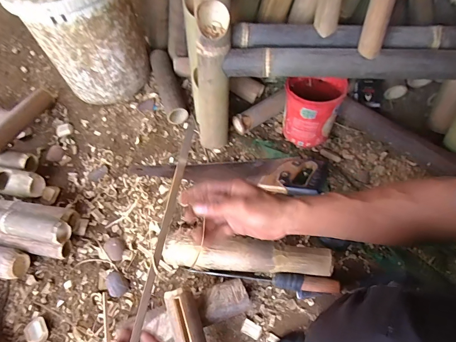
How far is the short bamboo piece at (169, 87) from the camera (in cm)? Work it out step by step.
Endpoints: (155, 49), (181, 124)
Real size ≈ 24.2 cm
Size in pixels = √((181 - 155)² + (124 - 49)²) = 79 px
Focal length ≈ 310 px
Depth = focal length × real size / size in pixels = 310 × 24.2 / 79 = 95.0 cm
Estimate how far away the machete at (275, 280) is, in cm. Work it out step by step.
Endpoints: (185, 268), (342, 287)
Real size ≈ 34.9 cm
Size in pixels = √((342 - 185)² + (287 - 268)²) = 158 px
Depth = focal length × real size / size in pixels = 310 × 34.9 / 158 = 68.5 cm
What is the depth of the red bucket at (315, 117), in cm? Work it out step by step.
Endpoints: (310, 77), (310, 148)
Real size ≈ 18.5 cm
Size in pixels = 148 - 77 = 71 px
Depth = focal length × real size / size in pixels = 310 × 18.5 / 71 = 80.8 cm
